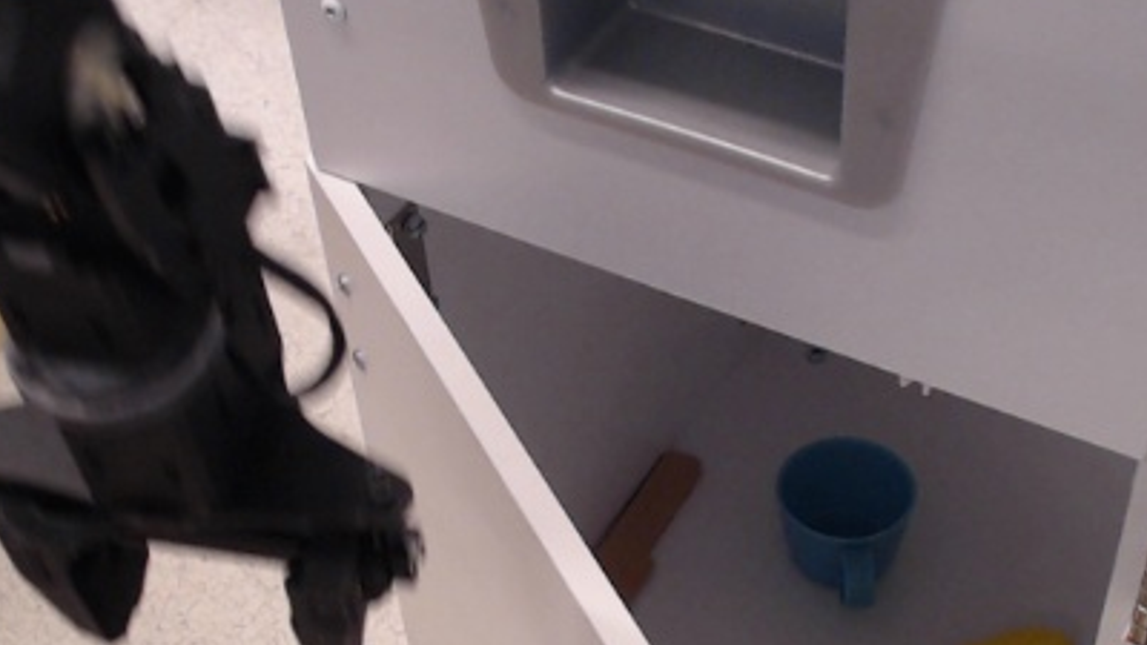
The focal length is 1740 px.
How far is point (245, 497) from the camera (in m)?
0.359
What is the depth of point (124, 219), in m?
0.276
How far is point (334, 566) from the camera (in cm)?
36.6
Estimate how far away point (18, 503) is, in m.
0.376
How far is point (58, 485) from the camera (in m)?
0.361
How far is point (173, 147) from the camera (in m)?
0.287
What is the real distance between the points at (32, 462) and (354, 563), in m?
0.070
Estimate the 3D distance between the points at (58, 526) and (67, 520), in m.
0.002
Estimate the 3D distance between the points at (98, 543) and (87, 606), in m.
0.015
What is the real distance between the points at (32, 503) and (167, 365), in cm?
7.6
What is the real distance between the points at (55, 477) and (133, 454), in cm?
3.1
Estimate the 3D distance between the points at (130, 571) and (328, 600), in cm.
7.2
